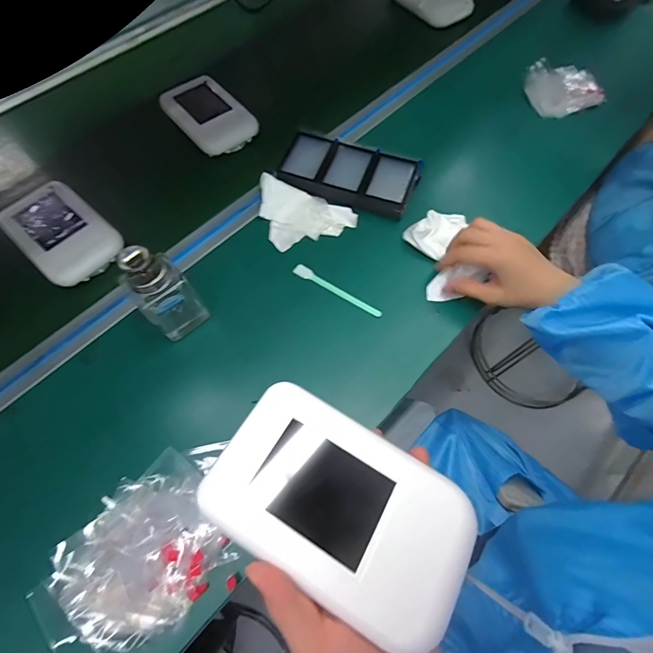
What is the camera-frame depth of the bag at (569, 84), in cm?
57.4
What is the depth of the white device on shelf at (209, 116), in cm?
55.1
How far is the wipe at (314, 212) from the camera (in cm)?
48.0
